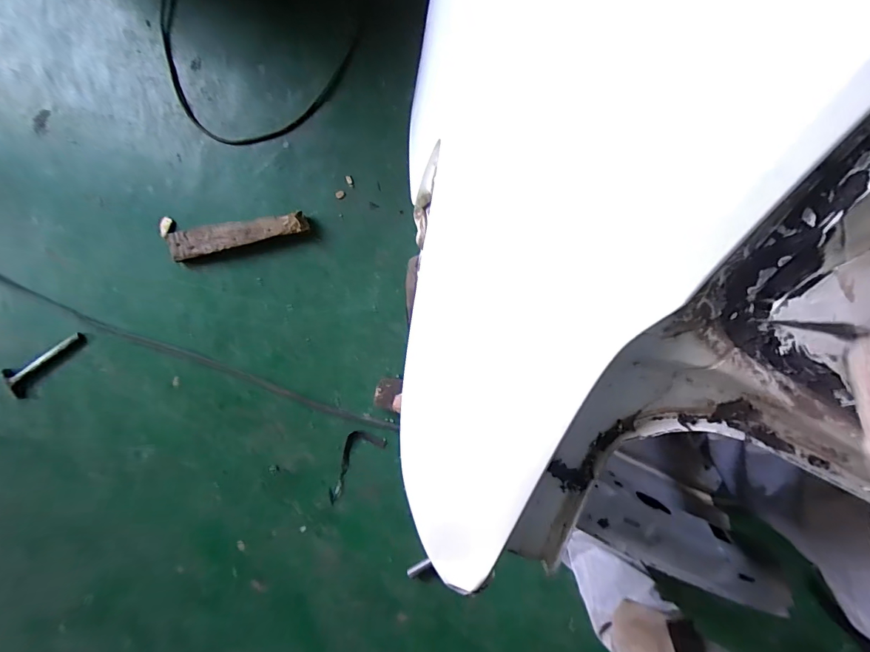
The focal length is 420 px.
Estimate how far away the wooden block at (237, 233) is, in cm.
104.2
